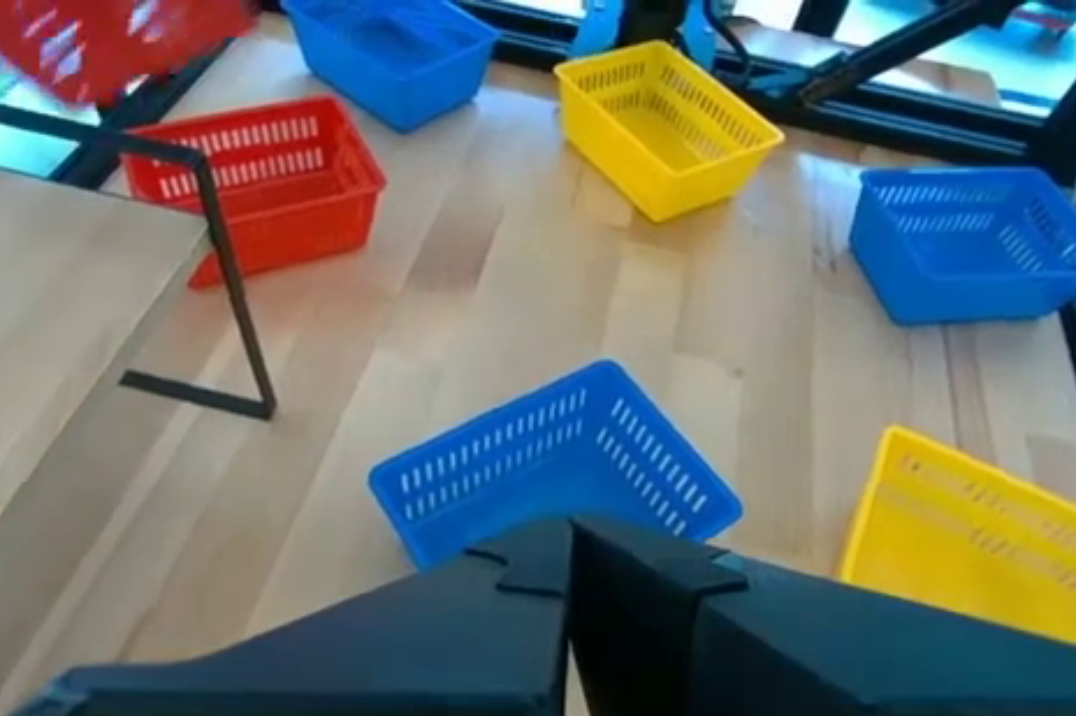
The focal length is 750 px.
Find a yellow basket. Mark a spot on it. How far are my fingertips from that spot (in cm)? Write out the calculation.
Where the fingertips would meet: pixel (560, 555), depth ≈ 11.0 cm
Yellow basket: pixel (673, 137), depth ≈ 64.1 cm
Forward = object depth - fingertip depth = 64.1 - 11.0 = 53.1 cm
Right of the fingertips ≈ 14.7 cm
Down from the fingertips ≈ -26.5 cm
Distance = √(forward² + right² + down²) = √(53.1² + 14.7² + (-26.5)²) = 61.1 cm
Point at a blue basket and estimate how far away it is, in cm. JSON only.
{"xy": [977, 246], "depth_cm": 59.5}
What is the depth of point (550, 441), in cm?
43.8
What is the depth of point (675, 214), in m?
0.58
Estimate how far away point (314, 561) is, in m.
0.40
